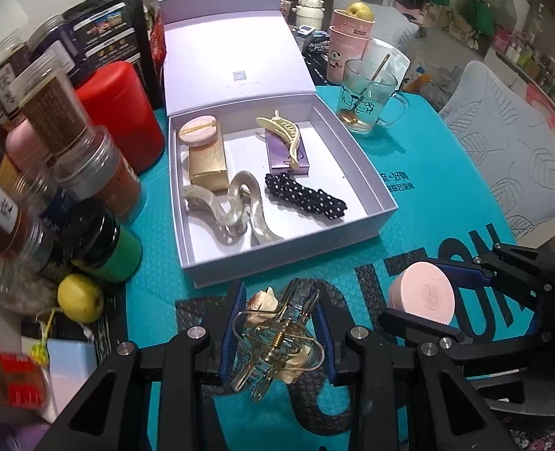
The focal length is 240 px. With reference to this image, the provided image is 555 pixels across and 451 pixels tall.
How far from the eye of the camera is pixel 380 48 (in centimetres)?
35.8

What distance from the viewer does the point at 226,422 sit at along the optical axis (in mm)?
164

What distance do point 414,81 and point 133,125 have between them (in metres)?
2.175

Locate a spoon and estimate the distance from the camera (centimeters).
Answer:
[349,116], 34.6 centimeters

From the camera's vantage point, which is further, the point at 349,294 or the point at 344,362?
the point at 349,294

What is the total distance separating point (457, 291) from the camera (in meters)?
0.242

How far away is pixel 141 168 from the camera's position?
0.957 ft

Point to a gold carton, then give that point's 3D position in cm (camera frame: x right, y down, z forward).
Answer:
(207, 162), at (-8.0, -7.2, 25.9)

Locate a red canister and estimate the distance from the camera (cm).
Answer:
[120,113], 21.6 cm

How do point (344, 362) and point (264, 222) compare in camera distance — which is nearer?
point (344, 362)

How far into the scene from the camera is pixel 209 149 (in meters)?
0.269

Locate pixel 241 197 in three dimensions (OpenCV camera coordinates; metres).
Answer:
(-0.038, -0.030, 0.249)

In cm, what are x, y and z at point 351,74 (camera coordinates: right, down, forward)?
(10.7, -21.8, 28.4)

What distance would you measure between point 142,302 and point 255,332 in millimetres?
186

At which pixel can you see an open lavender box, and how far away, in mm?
(206,234), 258 mm

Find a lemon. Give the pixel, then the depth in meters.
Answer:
[80,303], 0.172 meters

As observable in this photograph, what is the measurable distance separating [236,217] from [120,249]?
125mm

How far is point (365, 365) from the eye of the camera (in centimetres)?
6.1

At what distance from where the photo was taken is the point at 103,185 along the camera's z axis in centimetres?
20.0

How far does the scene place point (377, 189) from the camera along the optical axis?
9.95 inches

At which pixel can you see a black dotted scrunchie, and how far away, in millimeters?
[307, 199], 266 millimeters

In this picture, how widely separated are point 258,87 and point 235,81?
0.035 meters

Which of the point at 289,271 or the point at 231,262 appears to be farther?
the point at 289,271
